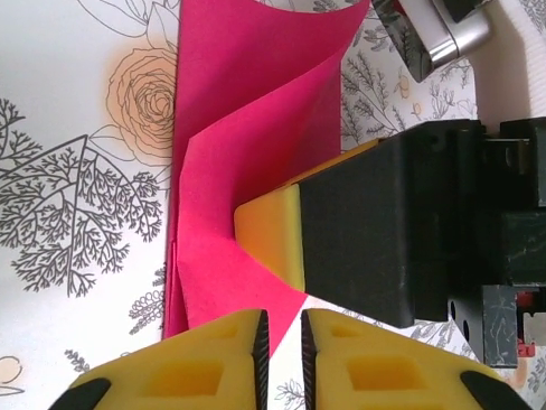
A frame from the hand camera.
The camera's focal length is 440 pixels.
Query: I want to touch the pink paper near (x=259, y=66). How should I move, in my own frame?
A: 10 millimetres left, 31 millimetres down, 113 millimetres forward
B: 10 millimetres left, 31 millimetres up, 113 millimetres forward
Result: B: 10 millimetres left, 31 millimetres up, 113 millimetres forward
